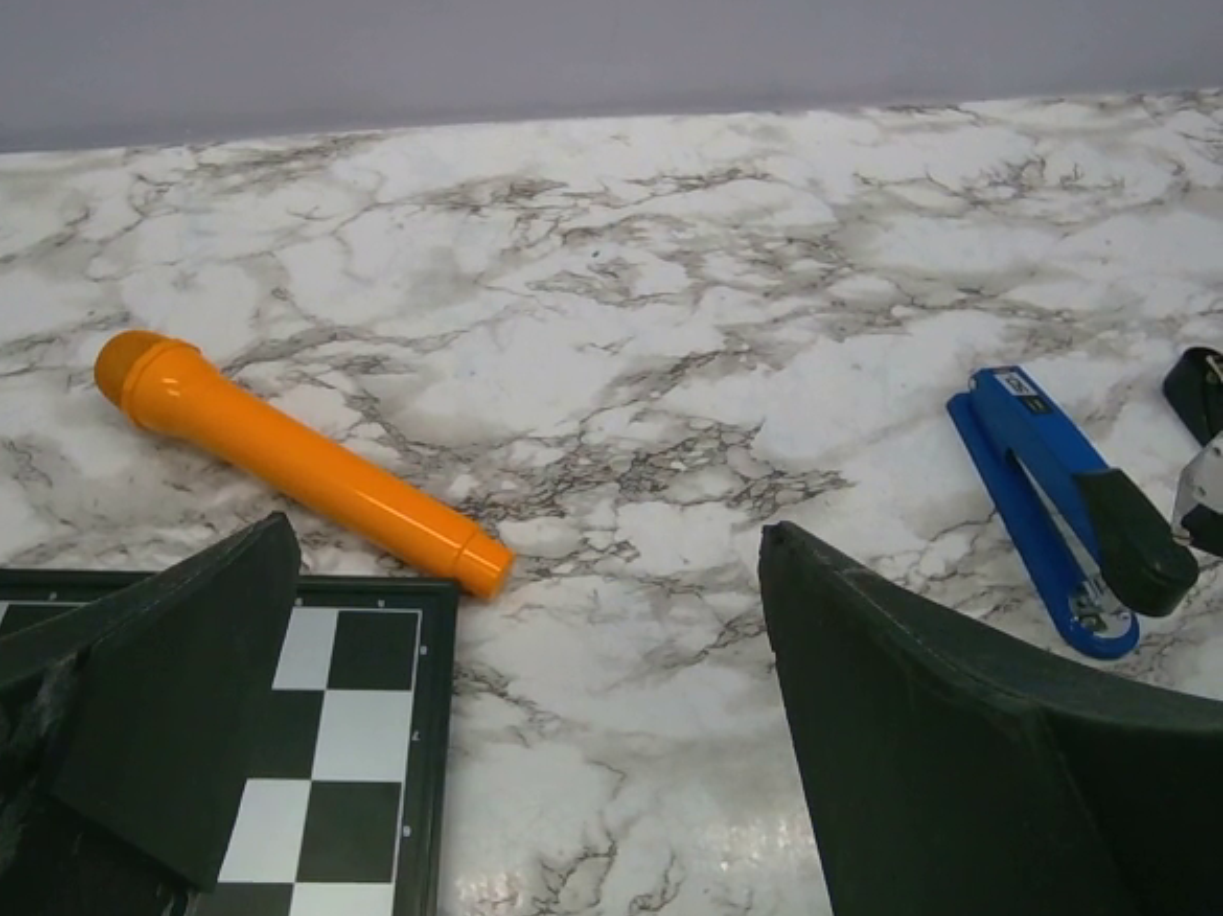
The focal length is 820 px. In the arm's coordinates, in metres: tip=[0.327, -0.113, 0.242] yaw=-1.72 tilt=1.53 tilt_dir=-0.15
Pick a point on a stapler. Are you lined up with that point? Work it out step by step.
Stapler: at (1054, 513)
Going straight down, the gripper lands at: (517, 827)
Offset right in the picture: about 0.260 m
Offset up in the picture: about 0.141 m
Picture right, in the arm's axes = (cos(yaw), sin(yaw)) = (cos(-1.72), sin(-1.72)) = (-0.149, -0.989)
Picture up, in the arm's axes = (-sin(yaw), cos(yaw)) = (0.989, -0.149)
Move = offset right * picture right + offset up * picture up = 0.260 * (-0.149, -0.989) + 0.141 * (0.989, -0.149) = (0.101, -0.278) m
New position = tip + move = (0.327, -0.113) + (0.101, -0.278) = (0.428, -0.391) m
Distance to move = sqrt(0.101^2 + (-0.278)^2) = 0.296 m
Lined up (within 0.02 m)? 0.296 >= 0.02, so no
